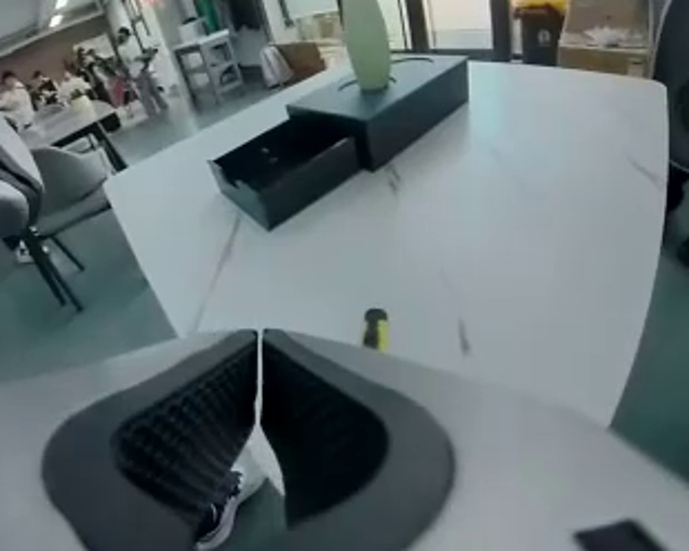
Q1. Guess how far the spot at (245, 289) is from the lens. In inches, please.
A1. 11.4in

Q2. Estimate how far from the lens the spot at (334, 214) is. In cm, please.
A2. 34.2cm

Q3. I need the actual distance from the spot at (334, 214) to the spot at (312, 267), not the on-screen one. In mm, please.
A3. 74mm

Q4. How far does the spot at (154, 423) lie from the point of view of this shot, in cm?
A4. 6.5cm

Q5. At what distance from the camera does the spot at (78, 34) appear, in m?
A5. 3.302m

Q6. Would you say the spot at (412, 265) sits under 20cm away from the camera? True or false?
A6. False

